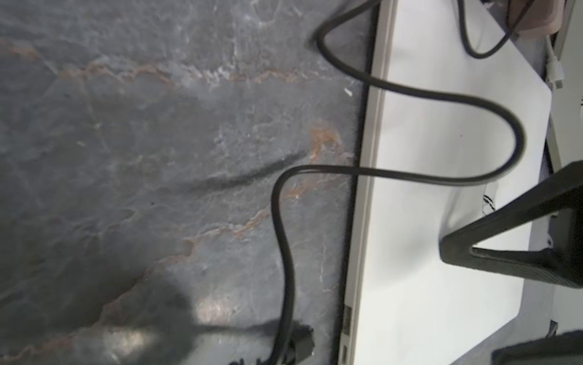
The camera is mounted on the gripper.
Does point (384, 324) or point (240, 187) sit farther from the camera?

Point (384, 324)

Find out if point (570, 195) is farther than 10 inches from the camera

No

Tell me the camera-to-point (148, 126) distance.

3.2 inches

